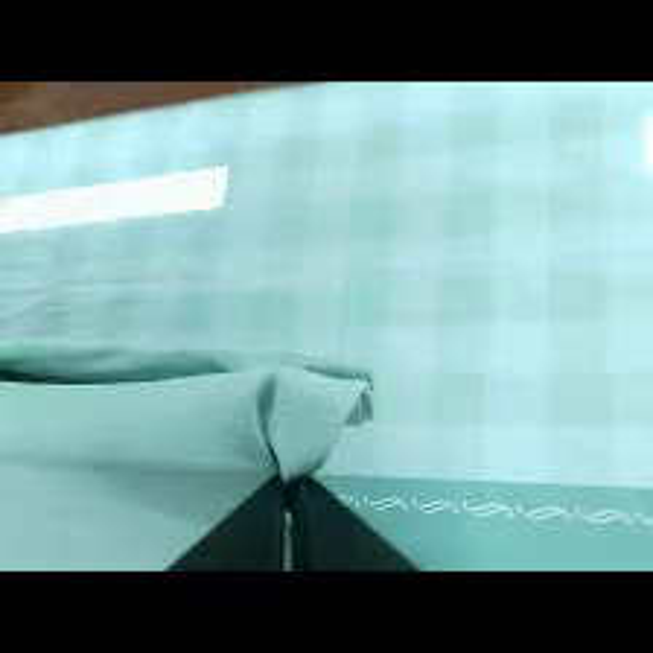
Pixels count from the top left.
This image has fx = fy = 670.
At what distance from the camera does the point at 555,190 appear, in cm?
50.1 cm
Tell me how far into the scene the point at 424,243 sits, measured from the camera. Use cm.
52.4 cm
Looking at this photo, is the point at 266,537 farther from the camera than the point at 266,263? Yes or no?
No
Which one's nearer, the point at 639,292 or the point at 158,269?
The point at 639,292
